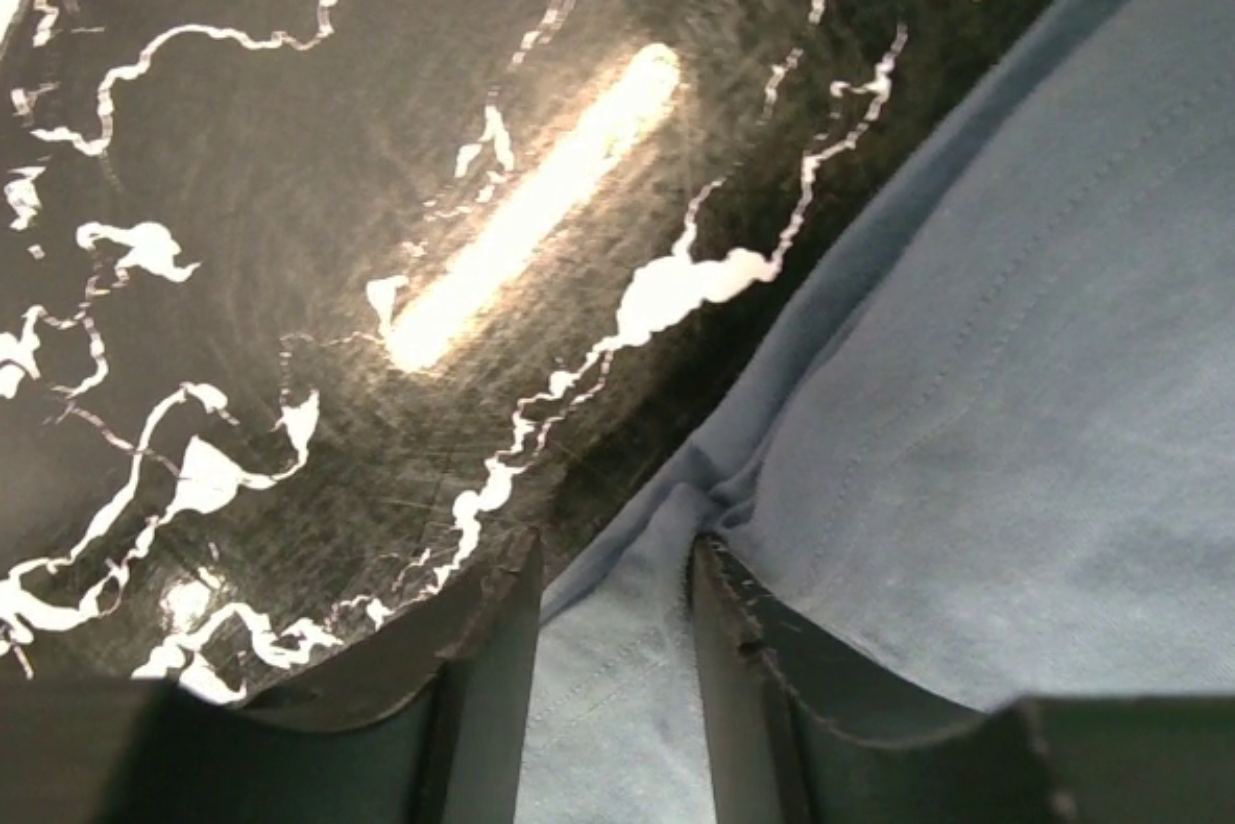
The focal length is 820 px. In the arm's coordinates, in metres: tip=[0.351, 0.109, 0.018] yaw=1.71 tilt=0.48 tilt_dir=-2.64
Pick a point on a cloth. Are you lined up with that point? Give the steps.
Cloth: pixel (994, 453)
Where the gripper would land: (618, 549)
Offset right in the image ≈ 0.061 m
Offset up in the image ≈ 0.027 m
Image right, in the arm's axes = (cos(yaw), sin(yaw)) = (cos(1.71), sin(1.71)) = (-0.139, 0.990)
Image up, in the arm's axes = (-sin(yaw), cos(yaw)) = (-0.990, -0.139)
Move = offset right × image right + offset up × image up = 0.061 × (-0.139, 0.990) + 0.027 × (-0.990, -0.139) = (-0.035, 0.057) m
Goal = tip + move = (0.351, 0.109) + (-0.035, 0.057) = (0.316, 0.166) m
Distance to move = √((-0.035)² + 0.057²) = 0.067 m
Lined up (within 0.02 m)? 0.067 ≥ 0.02, so no
